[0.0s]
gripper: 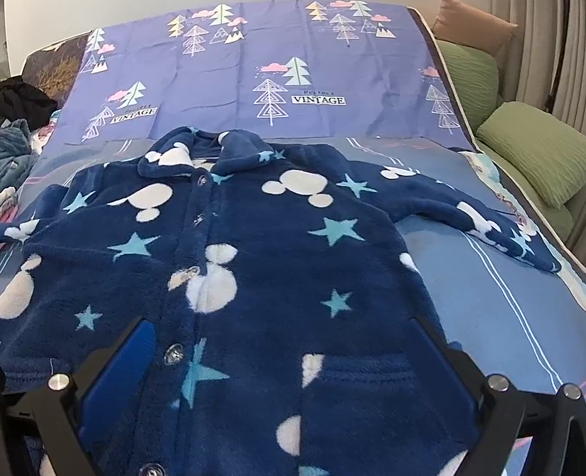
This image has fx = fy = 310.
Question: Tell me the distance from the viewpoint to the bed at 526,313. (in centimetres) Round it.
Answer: 25 cm

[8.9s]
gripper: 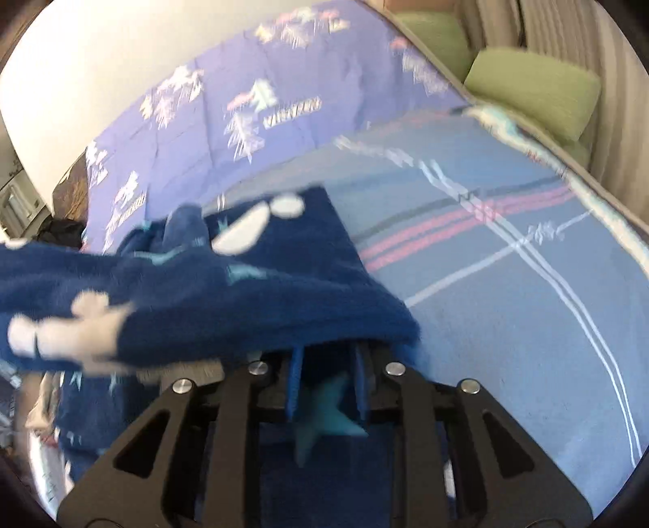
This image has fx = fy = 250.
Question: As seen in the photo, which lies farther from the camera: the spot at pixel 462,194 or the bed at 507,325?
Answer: The spot at pixel 462,194

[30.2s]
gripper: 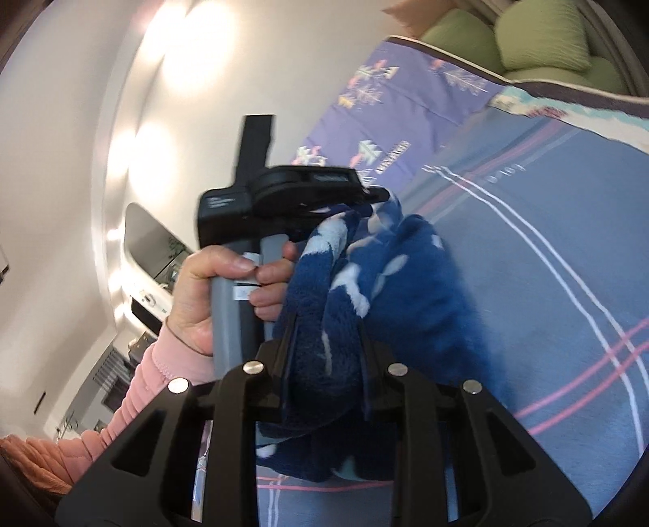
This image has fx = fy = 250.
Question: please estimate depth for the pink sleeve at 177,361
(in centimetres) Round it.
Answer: 16 cm

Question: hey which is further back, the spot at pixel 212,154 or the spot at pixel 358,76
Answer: The spot at pixel 212,154

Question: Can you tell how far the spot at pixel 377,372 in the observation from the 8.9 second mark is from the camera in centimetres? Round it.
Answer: 8 cm

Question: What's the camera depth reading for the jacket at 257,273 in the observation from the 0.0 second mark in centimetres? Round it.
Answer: 25 cm

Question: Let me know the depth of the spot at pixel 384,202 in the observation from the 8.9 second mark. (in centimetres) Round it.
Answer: 23 cm

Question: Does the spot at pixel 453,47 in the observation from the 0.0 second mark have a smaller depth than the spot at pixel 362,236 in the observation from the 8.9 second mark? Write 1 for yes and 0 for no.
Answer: 0

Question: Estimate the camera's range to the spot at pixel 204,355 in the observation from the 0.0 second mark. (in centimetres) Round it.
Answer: 19 cm

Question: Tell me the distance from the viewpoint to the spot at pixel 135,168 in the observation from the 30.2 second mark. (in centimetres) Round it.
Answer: 177 cm

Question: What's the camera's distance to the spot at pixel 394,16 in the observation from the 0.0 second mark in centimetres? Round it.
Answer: 100 cm

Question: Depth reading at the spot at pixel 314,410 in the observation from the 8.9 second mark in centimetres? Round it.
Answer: 11 cm

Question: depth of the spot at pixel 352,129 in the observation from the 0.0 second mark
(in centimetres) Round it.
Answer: 82 cm

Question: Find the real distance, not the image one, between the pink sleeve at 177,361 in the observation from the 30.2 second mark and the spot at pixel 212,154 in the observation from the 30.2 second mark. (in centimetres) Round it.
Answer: 180 cm

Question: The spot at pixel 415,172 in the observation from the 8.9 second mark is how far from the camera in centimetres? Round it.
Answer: 25 cm

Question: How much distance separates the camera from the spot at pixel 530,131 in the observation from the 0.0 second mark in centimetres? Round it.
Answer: 79 cm

